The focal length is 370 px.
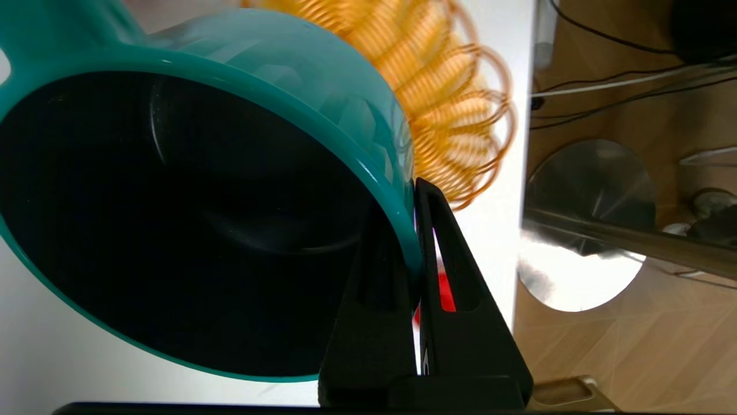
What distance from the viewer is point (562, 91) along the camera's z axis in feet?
3.578

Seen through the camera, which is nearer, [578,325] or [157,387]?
[157,387]

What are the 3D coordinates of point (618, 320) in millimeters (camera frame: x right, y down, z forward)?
(897, 403, 1348)

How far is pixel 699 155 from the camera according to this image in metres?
1.310

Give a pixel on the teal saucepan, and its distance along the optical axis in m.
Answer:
[230,173], 0.118 m

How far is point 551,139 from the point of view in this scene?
1137mm

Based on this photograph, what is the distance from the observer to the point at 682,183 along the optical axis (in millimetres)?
1320

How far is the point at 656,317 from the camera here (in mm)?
1403

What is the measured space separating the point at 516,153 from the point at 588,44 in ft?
3.553

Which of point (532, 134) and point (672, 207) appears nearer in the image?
point (532, 134)

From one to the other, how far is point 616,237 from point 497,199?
3.378 feet

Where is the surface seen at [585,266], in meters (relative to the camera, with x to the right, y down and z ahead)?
(0.716, 0.190, 1.245)

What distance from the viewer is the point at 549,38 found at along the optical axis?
3.429ft

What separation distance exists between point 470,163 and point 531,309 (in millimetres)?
1113

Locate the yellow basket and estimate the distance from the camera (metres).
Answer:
(448, 116), 0.262 metres

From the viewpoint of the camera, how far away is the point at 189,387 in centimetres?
28.2

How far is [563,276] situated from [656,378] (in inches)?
28.03

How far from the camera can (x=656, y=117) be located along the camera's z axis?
4.048 feet

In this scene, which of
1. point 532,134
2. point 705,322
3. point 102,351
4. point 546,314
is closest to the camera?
point 102,351
